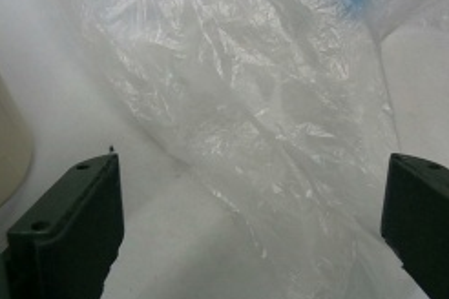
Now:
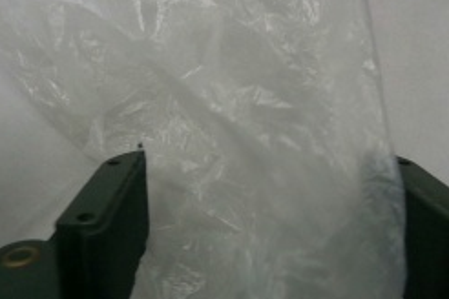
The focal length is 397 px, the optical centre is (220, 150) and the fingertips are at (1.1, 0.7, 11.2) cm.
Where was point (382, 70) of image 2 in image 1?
[394, 111]
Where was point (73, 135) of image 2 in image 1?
[168, 144]
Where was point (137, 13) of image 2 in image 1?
[218, 67]
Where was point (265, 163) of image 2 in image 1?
[317, 174]
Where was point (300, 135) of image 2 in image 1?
[340, 154]
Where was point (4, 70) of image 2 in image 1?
[115, 94]
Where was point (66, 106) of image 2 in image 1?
[161, 122]
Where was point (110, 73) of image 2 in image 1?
[195, 103]
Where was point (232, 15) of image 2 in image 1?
[287, 72]
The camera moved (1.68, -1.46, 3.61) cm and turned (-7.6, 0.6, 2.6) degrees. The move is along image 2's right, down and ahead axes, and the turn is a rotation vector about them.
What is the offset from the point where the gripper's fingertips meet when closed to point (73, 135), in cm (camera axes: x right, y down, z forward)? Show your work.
Match in image 1: (168, 144)
Lens distortion: small
Without the rotation = (168, 144) rotated by (7.6, -0.6, -2.6) degrees = (162, 93)
Shift in x = 162 - 73 = 89 px
Pixels from centre = 162 - 220 = -58 px
Depth = (focal length * move right - pixels from centre * move ahead) / shift = (397 * 1.68 - (-58) * 3.61) / 89 = (666.96 - (-209.38)) / 89 = 876.34 / 89 = 9.8 cm
Right of the camera = (x - centre x) * depth / focal length = (73 - 220) * 9.8 / 397 = -3.6 cm
Down from the camera = (y - centre y) * depth / focal length = (135 - 150) * 9.8 / 397 = -0.4 cm
Offset = (right, down, depth) - fingertips = (-3.6, -0.4, 9.8) - (1.1, 0.7, 11.2) = (-4.7, -1.1, -1.4) cm
Would the fingertips close on that exact spot? maybe
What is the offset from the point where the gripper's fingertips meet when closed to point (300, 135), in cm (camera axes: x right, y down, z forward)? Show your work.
Match in image 1: (340, 154)
Lens distortion: small
Without the rotation = (340, 154) rotated by (7.6, -0.6, -2.6) degrees = (335, 96)
Shift in y = 96 - 135 = -39 px
Pixels from centre = 96 - 150 = -54 px
Depth = (focal length * move down - pixels from centre * move ahead) / shift = (397 * (-1.46) - (-54) * 3.61) / (-39) = (-579.62 - (-194.94)) / (-39) = -384.68 / (-39) = 9.9 cm
Right of the camera = (x - centre x) * depth / focal length = (300 - 220) * 9.9 / 397 = 2.0 cm
Down from the camera = (y - centre y) * depth / focal length = (135 - 150) * 9.9 / 397 = -0.4 cm
Offset = (right, down, depth) - fingertips = (2.0, -0.4, 9.9) - (1.1, 0.7, 11.2) = (0.9, -1.1, -1.3) cm
Would the fingertips close on that exact spot? maybe
